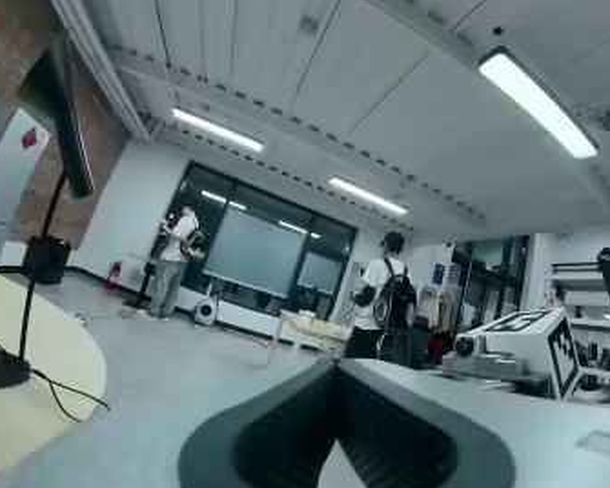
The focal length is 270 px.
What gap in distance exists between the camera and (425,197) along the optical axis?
351.8 centimetres

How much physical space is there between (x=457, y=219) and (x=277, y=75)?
123.17 inches

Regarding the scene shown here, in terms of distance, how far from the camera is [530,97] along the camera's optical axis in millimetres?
1188

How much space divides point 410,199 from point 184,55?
3.511m

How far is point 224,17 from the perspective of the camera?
1.845 meters

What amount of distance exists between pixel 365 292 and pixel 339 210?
296.0 cm

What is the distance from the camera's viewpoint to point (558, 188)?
2.274 metres

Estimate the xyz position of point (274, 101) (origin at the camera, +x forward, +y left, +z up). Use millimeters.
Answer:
(2841, 364, 1596)

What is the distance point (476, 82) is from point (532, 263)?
7.467 m

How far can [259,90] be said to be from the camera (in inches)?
107.21

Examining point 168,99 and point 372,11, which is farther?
point 168,99

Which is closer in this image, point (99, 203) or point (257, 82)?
point (257, 82)

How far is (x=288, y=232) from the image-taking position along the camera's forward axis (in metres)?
5.150

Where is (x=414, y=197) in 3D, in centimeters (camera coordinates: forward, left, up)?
(353.6, -149.2, 63.3)

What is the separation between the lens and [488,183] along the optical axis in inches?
110.02

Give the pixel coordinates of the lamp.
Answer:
(31, 261)

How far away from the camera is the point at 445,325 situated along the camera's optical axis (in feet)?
16.957

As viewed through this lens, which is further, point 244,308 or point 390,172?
point 244,308
